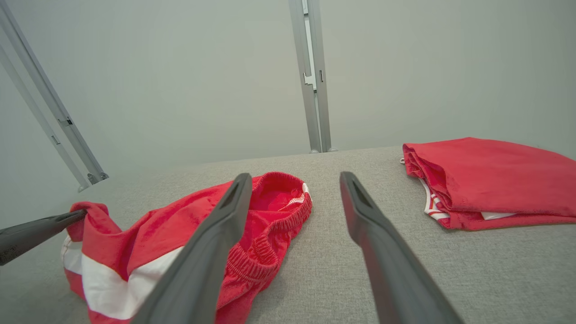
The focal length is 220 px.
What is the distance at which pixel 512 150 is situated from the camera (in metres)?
0.317

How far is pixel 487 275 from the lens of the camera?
7.71 inches

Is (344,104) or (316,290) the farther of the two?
(344,104)

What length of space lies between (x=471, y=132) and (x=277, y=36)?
677 millimetres

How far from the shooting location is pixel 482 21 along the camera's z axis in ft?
1.833

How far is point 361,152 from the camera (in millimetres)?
459

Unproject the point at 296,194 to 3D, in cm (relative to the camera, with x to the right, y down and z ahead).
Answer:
(1.3, 4.9, 32.1)

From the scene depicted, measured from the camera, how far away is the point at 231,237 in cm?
8.3

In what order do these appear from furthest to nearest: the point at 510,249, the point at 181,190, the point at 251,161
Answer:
the point at 251,161 → the point at 181,190 → the point at 510,249

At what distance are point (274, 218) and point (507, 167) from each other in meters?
0.316

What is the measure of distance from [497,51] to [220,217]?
84.6cm

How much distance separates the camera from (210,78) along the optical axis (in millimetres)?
744

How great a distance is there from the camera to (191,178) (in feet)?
1.563

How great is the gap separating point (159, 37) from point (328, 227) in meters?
0.794

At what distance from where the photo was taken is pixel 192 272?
0.201 feet

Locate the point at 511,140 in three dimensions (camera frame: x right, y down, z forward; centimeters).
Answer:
(71.5, -6.5, 67.9)

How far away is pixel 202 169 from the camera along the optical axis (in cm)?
51.2

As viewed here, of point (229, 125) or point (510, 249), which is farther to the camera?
point (229, 125)

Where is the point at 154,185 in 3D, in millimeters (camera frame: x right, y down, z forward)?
(-288, 54, 477)

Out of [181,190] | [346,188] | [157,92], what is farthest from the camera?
[157,92]

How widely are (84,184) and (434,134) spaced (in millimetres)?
1340

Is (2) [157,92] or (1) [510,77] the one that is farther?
(2) [157,92]

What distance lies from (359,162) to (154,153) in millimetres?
855
